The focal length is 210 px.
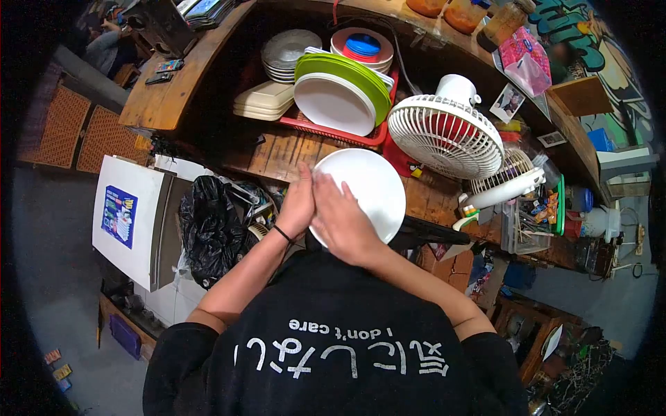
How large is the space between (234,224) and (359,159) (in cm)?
47.1

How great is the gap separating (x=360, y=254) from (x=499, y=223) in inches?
23.40

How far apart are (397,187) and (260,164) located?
356 millimetres

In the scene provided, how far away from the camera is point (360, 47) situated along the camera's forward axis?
373mm

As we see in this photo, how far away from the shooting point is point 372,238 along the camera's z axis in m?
0.366

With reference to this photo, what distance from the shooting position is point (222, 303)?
1.041 feet

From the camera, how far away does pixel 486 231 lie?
0.607m

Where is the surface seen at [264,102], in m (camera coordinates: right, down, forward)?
(-0.161, -0.241, 0.394)

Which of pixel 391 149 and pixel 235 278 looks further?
pixel 391 149

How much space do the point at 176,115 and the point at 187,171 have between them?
169.5cm

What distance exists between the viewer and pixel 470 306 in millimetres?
303

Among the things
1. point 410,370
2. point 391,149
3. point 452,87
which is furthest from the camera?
point 391,149

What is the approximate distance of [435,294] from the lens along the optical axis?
316 millimetres

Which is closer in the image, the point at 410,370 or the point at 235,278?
the point at 410,370

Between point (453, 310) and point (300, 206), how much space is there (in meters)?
0.311

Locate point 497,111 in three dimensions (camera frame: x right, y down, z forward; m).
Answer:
(0.364, -0.236, 0.344)

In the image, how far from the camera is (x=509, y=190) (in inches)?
14.67

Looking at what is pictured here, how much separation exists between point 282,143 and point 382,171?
11.44 inches

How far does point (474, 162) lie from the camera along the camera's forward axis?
276 millimetres

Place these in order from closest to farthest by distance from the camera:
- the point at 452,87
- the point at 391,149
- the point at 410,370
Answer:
the point at 410,370
the point at 452,87
the point at 391,149

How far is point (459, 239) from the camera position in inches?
23.19

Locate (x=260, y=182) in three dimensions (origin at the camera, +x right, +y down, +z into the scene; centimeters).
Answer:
(-33.4, -13.6, 85.8)
